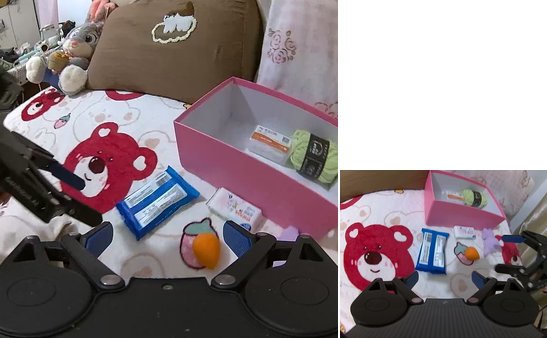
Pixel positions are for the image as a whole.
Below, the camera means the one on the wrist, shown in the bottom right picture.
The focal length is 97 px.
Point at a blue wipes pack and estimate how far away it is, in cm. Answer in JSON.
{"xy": [433, 251], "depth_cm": 26.1}
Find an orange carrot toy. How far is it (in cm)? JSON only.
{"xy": [472, 253], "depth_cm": 29.2}
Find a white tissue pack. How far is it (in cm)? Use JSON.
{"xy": [465, 232], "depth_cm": 32.0}
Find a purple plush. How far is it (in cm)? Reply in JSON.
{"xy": [490, 242], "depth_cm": 33.6}
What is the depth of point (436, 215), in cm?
25.2
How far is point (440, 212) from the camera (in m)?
0.24
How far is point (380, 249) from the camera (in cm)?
22.0
